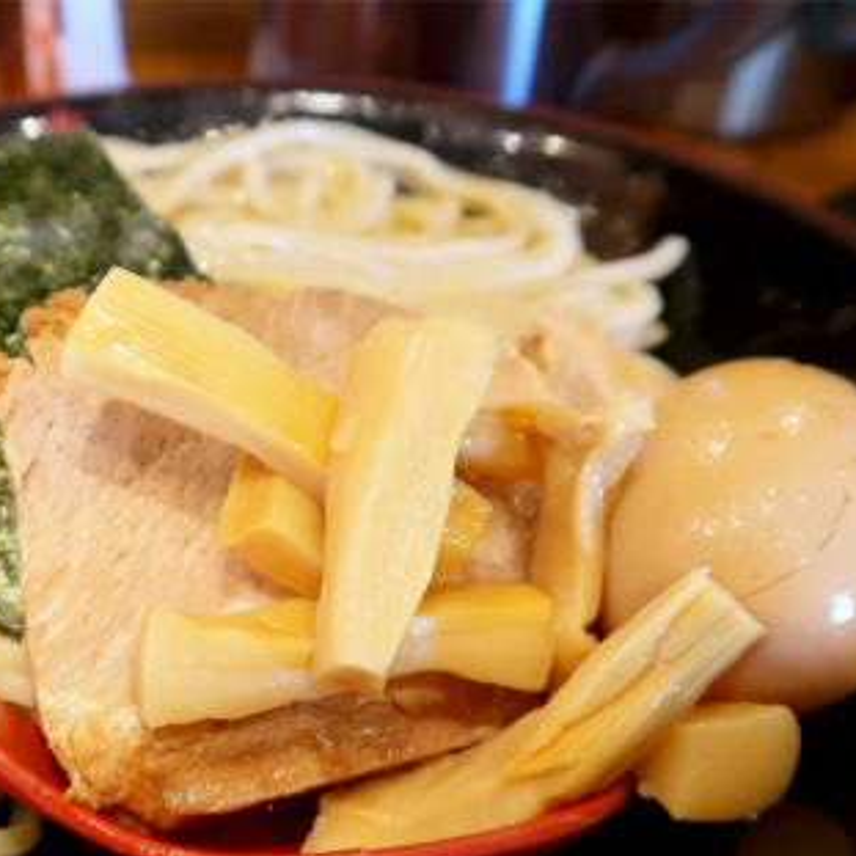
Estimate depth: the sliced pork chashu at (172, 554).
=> The depth is 20.9cm.
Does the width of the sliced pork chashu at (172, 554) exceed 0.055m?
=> yes
